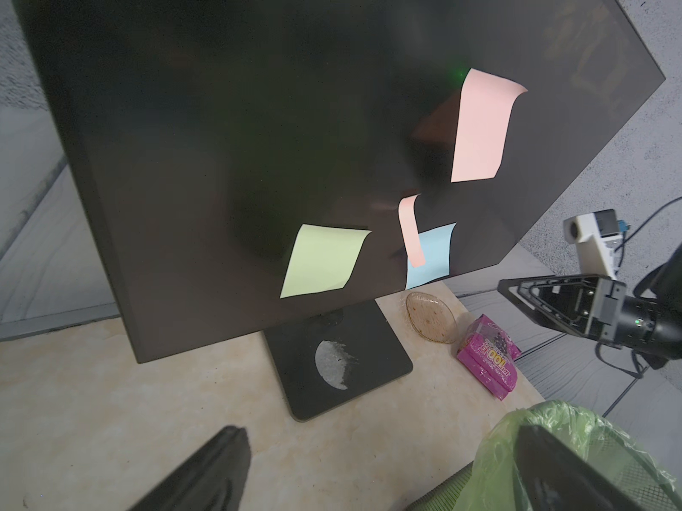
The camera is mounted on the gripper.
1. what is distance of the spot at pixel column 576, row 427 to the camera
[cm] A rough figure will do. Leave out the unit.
26
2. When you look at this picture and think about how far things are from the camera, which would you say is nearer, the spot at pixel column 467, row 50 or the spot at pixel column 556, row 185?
spot at pixel column 467, row 50
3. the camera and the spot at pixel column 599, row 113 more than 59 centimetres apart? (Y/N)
N
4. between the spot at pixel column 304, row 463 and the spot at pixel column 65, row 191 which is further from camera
spot at pixel column 304, row 463
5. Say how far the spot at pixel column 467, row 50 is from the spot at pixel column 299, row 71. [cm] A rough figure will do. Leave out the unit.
12
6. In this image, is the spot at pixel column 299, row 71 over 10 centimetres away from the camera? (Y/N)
Y
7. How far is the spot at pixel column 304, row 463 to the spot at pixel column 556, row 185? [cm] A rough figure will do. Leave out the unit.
54
